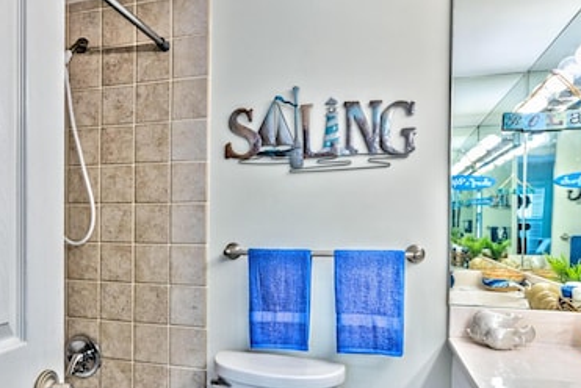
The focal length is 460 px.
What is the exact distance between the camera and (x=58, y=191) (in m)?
0.79

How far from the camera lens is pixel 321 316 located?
166cm

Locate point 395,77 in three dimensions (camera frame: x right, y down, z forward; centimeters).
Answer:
(34, -39, 170)

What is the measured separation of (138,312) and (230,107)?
0.86 metres

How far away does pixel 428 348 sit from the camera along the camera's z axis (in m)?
1.61

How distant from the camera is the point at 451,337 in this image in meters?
1.60

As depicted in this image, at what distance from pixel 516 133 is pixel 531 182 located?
169mm

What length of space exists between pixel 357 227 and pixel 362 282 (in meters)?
0.20

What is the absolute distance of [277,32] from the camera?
1.76 metres

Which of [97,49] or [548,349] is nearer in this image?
[548,349]

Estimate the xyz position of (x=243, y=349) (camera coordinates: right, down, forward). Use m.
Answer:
(-0.18, 0.58, 1.66)

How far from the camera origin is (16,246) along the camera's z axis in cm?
67

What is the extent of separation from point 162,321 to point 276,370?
1.63 ft

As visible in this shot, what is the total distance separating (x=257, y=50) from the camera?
5.77 ft

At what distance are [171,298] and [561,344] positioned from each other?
1.32m

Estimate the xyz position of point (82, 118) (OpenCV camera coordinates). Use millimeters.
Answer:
(-855, -311, 1824)

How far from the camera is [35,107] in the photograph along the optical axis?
730 millimetres

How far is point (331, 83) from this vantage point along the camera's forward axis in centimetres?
172

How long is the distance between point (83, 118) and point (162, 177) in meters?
0.44
